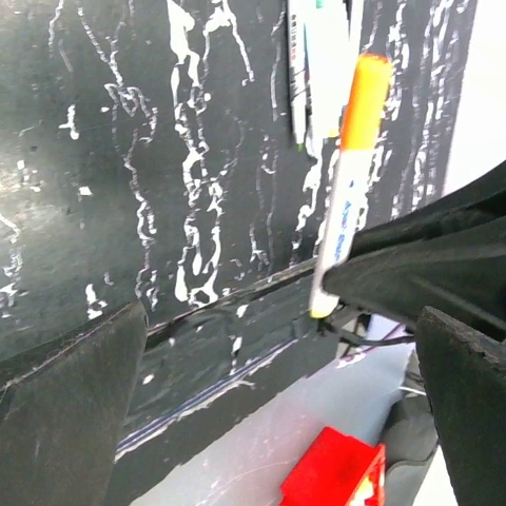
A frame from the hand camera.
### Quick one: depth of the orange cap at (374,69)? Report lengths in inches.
The orange cap at (374,69) sits about 6 in away.

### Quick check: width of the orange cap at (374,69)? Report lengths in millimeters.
12 mm, roughly.

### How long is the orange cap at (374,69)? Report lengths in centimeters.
About 3 cm, I think.

